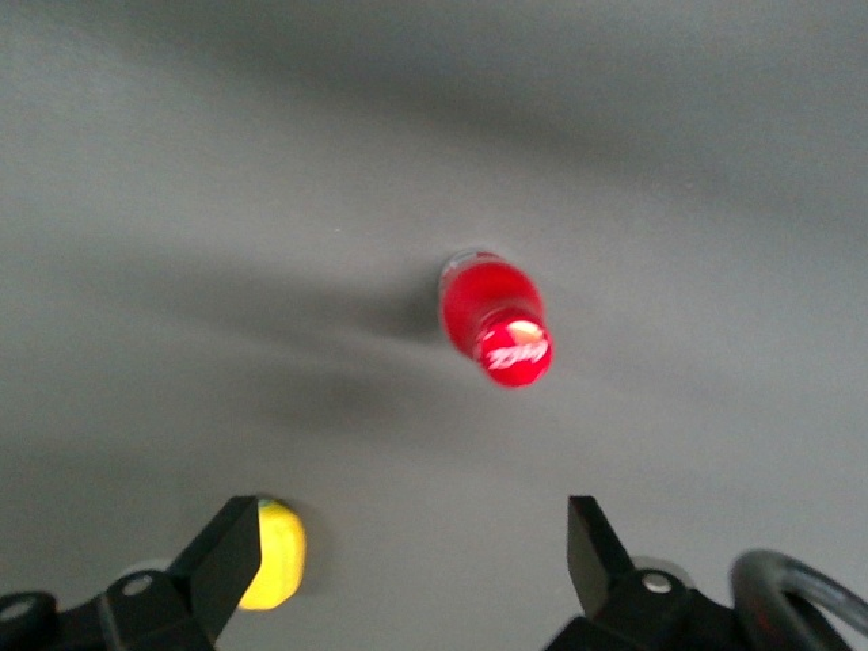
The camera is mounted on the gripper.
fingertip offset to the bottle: right 2.9 cm, then up 5.3 cm, then forward 5.0 cm
